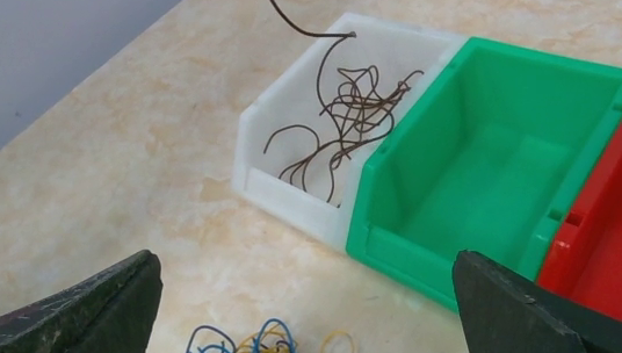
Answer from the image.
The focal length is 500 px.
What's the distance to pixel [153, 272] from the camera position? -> 5.6 in
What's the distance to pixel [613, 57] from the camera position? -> 16.8 in
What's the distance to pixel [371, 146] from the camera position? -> 13.1 in
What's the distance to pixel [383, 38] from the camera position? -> 16.7 in
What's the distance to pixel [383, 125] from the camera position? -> 13.4 in
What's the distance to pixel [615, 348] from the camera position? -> 2.9 in
